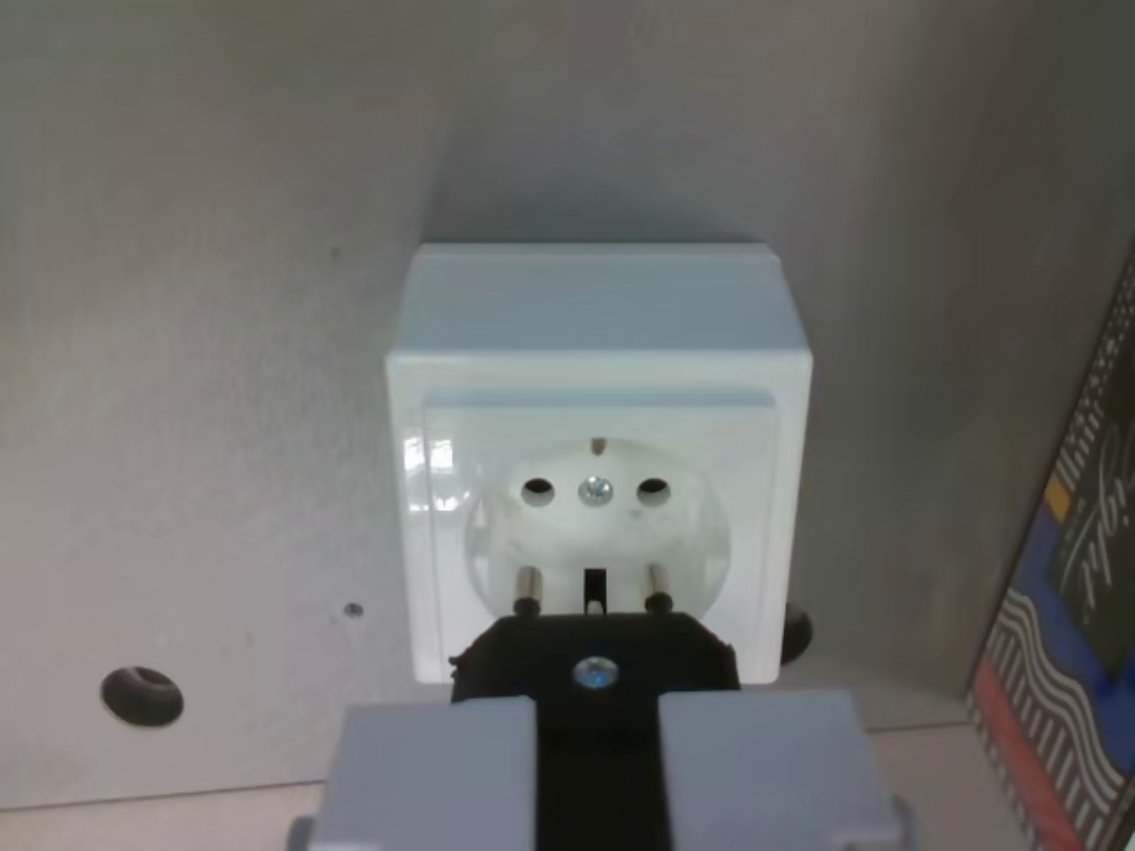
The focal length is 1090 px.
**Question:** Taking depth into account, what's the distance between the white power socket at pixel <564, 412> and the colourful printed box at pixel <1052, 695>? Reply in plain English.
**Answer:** distance from the white power socket at pixel <564, 412> to the colourful printed box at pixel <1052, 695> is roughly 11.3 cm

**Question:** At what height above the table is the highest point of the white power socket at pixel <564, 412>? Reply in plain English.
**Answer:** The top of the white power socket at pixel <564, 412> is 5.0 cm above the table.

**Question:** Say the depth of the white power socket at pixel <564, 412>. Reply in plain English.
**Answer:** The white power socket at pixel <564, 412> appears at a camera distance of 15.1 cm.

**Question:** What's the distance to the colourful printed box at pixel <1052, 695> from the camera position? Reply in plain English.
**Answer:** Looking through the camera, the colourful printed box at pixel <1052, 695> is about 19.9 cm away.

